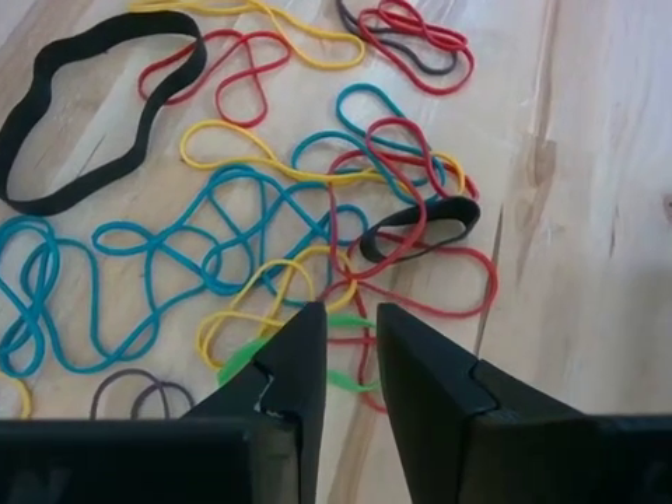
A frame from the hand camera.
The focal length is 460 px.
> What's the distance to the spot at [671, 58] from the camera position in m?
0.279
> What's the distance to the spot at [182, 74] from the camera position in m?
0.244
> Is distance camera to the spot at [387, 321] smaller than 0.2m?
Yes.
